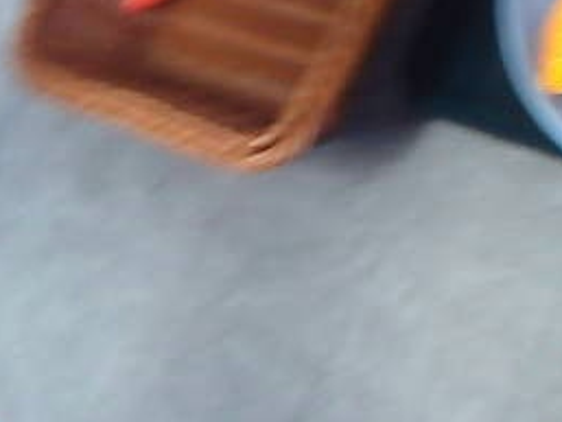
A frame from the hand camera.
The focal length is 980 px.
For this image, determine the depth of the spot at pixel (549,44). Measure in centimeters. 37.7
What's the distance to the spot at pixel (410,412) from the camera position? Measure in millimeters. 396
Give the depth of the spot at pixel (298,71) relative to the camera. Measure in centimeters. 46.8
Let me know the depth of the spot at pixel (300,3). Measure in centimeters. 48.0
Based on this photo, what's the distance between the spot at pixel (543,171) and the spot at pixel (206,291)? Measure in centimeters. 16.9
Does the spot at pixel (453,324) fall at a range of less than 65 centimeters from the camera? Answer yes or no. yes
